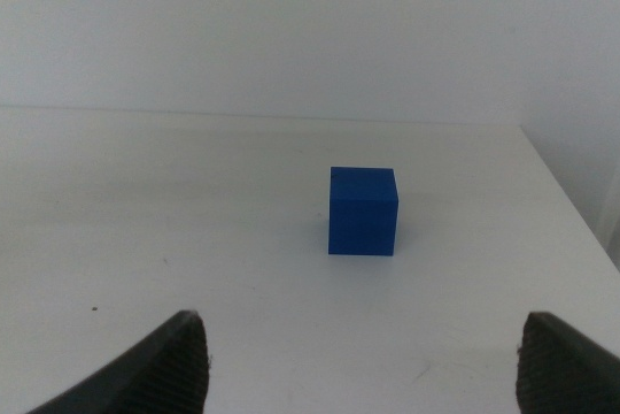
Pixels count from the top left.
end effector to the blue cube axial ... 256 mm
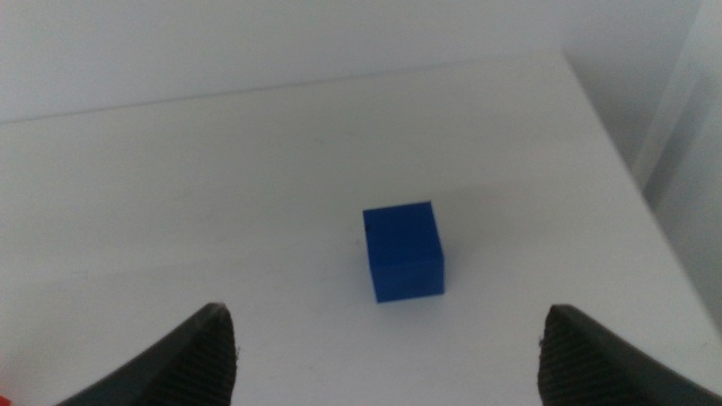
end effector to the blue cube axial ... 210 mm
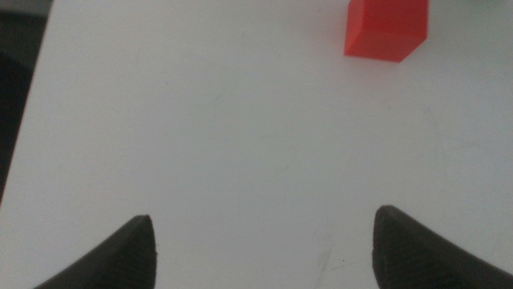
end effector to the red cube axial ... 177 mm
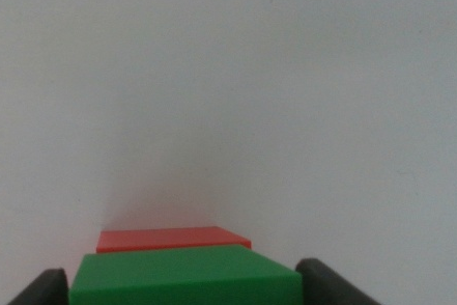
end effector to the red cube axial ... 59 mm
